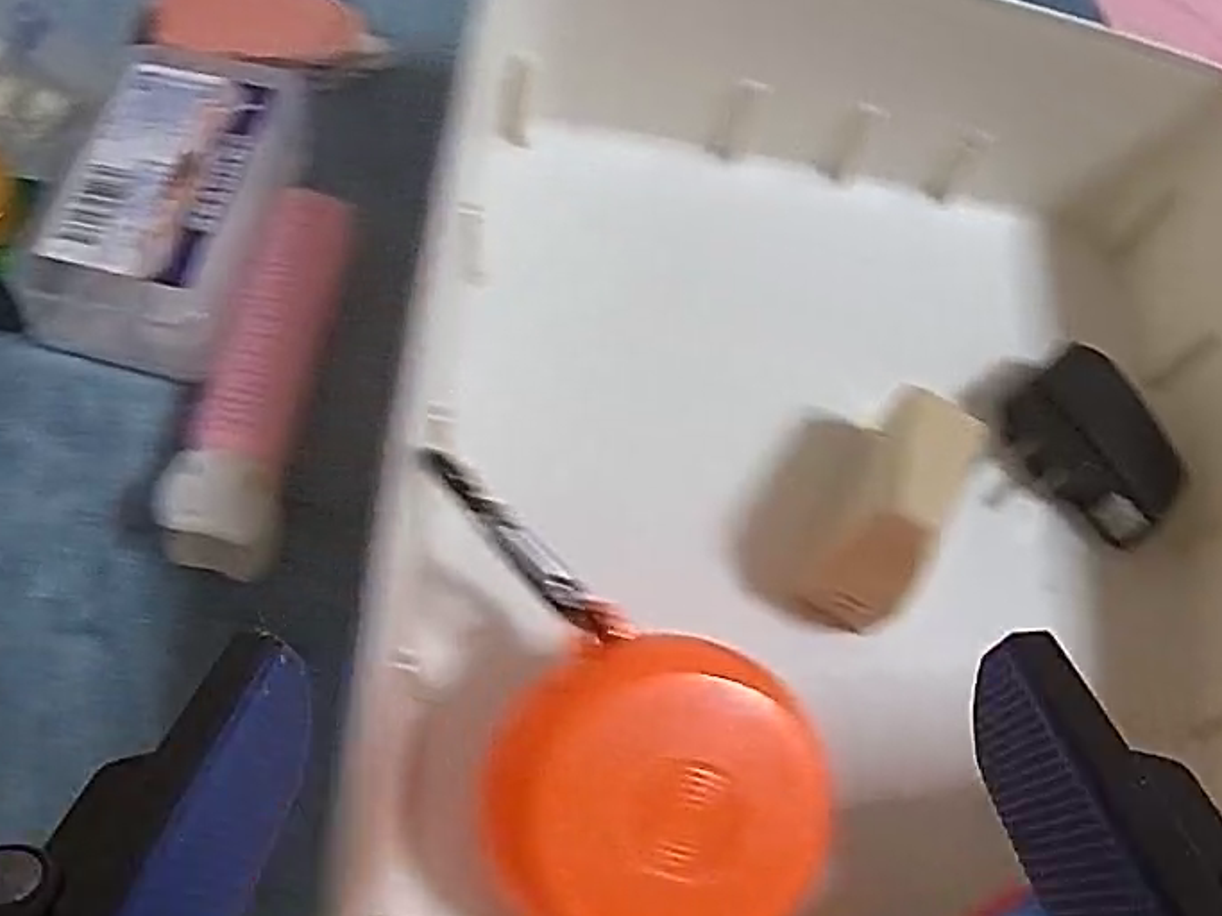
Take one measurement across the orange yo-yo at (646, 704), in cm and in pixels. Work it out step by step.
Physical size ~ 6.0 cm
Edge pixels: (502, 725), (783, 685)
Size in pixels = sqrt((783 - 502)**2 + (725 - 685)**2) = 284 px
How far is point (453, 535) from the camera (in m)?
0.275
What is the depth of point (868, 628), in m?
0.283
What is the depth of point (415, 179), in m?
0.328
